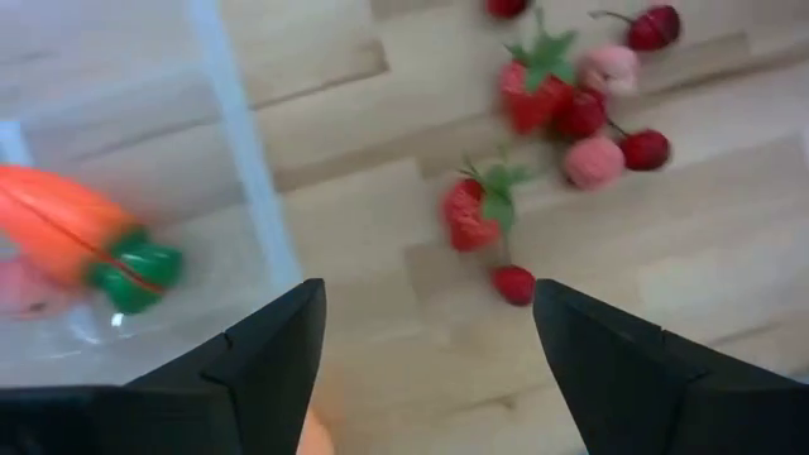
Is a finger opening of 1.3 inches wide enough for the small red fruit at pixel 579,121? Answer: Yep
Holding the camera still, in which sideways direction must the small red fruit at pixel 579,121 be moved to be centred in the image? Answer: Left
